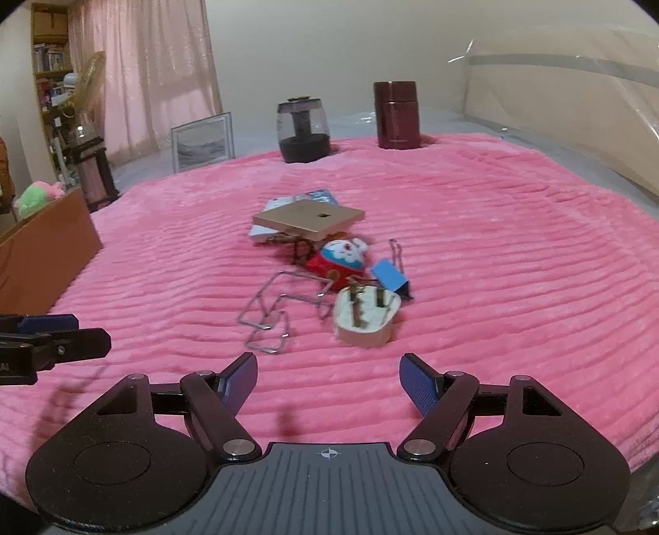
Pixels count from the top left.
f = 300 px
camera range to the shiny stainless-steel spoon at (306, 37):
Not in frame
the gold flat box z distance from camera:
301 millimeters
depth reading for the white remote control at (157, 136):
White remote control not visible
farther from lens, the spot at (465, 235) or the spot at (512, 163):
The spot at (512, 163)
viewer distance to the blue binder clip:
257 millimeters
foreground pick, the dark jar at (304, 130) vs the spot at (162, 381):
The spot at (162, 381)
